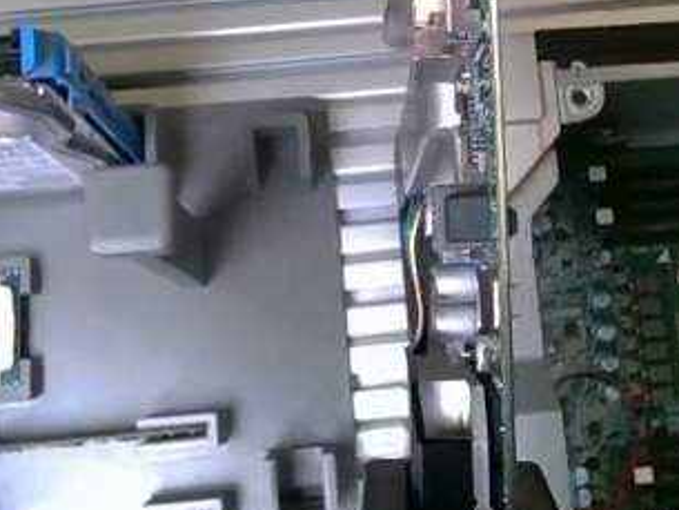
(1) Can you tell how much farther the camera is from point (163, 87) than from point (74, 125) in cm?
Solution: Around 10.9 centimetres, I think.
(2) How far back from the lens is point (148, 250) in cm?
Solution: 29.6 centimetres from the camera.
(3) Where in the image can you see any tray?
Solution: (237, 355)
